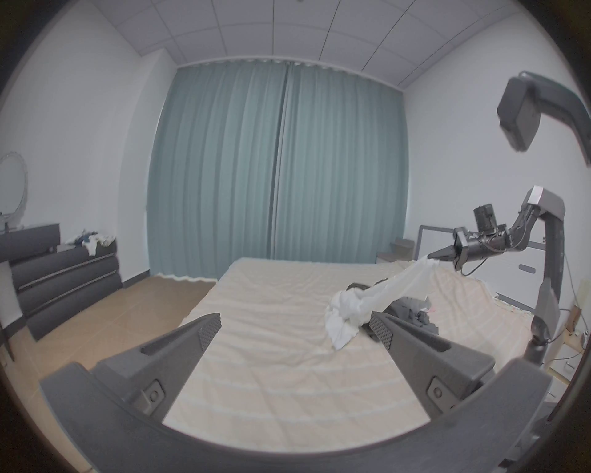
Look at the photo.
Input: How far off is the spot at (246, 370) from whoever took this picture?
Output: 0.35 m
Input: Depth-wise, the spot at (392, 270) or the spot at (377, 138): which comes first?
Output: the spot at (392, 270)
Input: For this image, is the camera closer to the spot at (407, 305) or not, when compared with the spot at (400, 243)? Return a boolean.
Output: true
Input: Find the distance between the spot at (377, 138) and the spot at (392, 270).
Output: 1.60 m
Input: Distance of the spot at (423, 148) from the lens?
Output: 1.47 m
